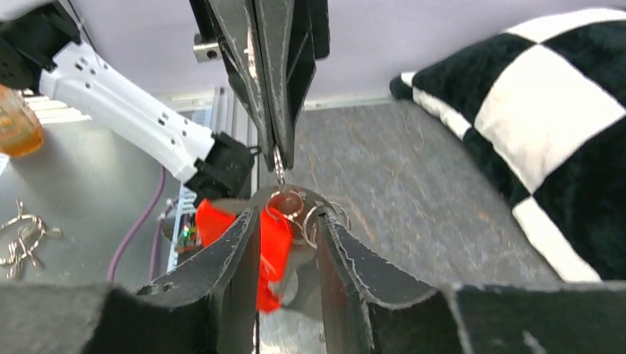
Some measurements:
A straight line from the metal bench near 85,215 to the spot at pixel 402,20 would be 63.9 centimeters long.
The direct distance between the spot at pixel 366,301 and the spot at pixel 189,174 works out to 43.1 centimeters.
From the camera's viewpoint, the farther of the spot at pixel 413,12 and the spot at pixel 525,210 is the spot at pixel 413,12.
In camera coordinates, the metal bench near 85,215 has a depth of 59.9 centimeters.
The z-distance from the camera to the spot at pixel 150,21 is 65.4 centimeters.
